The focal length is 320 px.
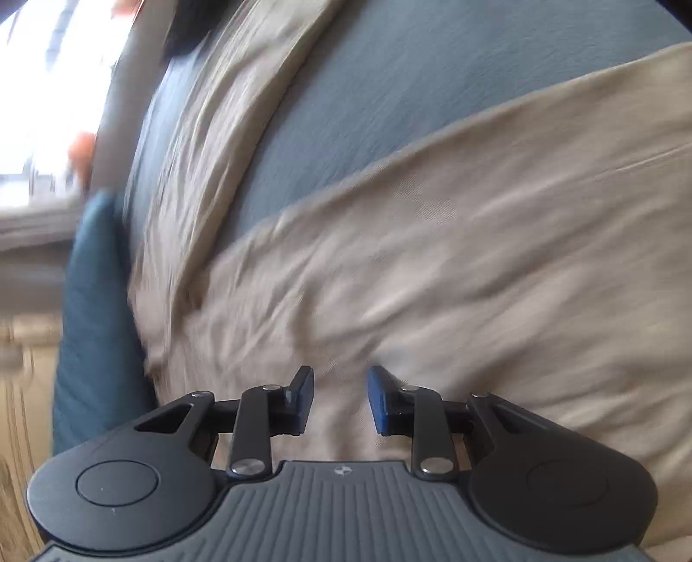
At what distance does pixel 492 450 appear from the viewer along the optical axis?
6.3cm

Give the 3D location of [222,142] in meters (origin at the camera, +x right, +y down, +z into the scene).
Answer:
(-0.109, -0.137, 0.245)

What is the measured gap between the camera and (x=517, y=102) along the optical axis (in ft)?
0.297

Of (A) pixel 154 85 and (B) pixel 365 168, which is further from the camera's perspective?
(A) pixel 154 85

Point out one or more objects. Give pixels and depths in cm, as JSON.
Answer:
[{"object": "grey-blue bedcover", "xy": [432, 87], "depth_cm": 11.7}]

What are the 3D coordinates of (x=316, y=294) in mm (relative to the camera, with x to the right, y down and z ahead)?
(-15, -2, 165)

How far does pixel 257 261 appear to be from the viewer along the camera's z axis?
0.643ft

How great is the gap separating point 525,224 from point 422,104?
7.1 centimetres

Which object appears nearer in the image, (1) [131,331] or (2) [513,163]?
(2) [513,163]

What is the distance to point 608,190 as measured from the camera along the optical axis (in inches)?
2.93

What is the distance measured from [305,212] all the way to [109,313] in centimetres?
62.7

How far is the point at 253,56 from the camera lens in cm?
21.4

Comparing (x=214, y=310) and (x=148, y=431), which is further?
(x=214, y=310)

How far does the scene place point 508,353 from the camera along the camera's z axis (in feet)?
0.339

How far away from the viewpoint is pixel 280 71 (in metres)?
0.176

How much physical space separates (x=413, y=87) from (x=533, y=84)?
0.056 metres

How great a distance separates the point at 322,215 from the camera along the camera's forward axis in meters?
0.157

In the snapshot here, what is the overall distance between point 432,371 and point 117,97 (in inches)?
60.49
